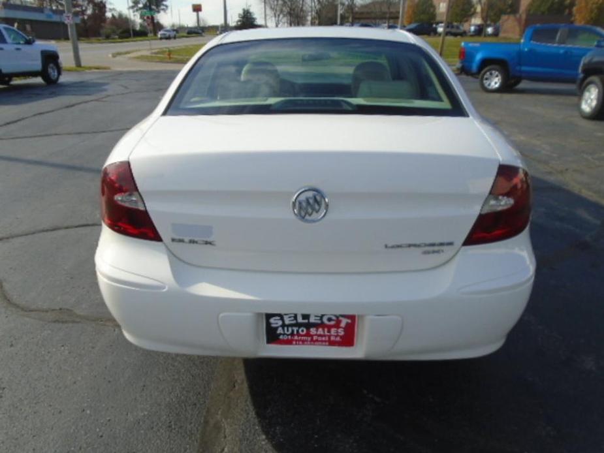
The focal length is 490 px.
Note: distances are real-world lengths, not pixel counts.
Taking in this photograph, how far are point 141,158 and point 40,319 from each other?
1668 mm

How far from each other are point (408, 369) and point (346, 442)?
615 mm

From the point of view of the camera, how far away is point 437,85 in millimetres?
2703

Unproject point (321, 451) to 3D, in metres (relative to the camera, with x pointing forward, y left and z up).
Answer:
(2.01, -0.08, -0.92)

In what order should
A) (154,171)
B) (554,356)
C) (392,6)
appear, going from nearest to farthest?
1. (154,171)
2. (554,356)
3. (392,6)

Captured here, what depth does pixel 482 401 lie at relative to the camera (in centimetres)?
229

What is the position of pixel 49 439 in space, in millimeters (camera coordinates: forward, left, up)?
(2084, 1071, -906)

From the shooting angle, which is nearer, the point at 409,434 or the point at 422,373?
the point at 409,434

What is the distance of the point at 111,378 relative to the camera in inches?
96.7

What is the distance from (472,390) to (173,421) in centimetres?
141

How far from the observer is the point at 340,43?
9.70ft

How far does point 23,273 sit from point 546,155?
6741 millimetres

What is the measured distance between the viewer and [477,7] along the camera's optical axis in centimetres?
5944

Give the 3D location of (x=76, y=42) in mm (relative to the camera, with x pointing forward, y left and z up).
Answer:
(21719, 10003, 8167)

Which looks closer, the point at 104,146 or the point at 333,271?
the point at 333,271

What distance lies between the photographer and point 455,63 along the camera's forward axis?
22.7 meters

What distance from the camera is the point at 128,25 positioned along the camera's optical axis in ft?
248

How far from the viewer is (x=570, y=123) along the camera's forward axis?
9.52 m

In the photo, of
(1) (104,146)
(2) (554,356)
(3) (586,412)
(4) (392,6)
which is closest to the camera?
(3) (586,412)

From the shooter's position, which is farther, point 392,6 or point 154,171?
point 392,6

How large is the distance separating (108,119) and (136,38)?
57371 millimetres

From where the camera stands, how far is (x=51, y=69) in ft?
52.9

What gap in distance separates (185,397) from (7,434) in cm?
75
